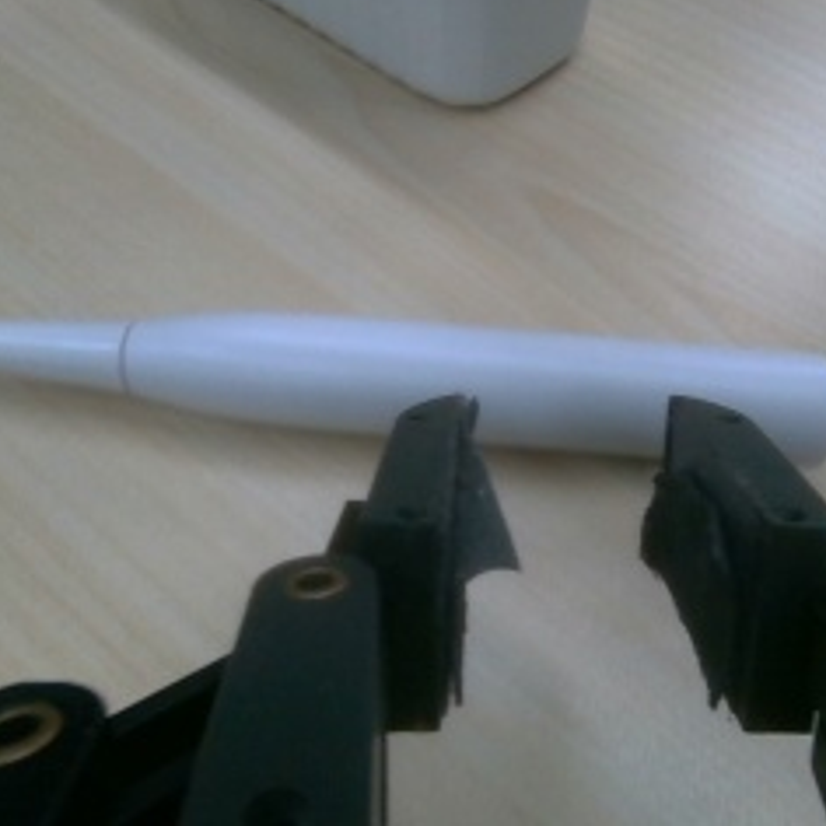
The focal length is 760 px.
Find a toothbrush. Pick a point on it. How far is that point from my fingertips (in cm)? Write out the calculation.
Where the fingertips would meet: at (555, 449), depth ≈ 11.2 cm
Toothbrush: at (313, 372), depth ≈ 15.7 cm
Ahead = object depth − fingertip depth = 15.7 − 11.2 = 4.5 cm
Right of the fingertips ≈ -4.6 cm
Down from the fingertips ≈ -1.3 cm
Distance = √(ahead² + right² + down²) = √(4.5² + (-4.6)² + (-1.3)²) = 6.6 cm
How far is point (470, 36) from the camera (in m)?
0.212
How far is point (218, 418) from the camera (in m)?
0.165
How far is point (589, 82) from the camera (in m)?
0.250
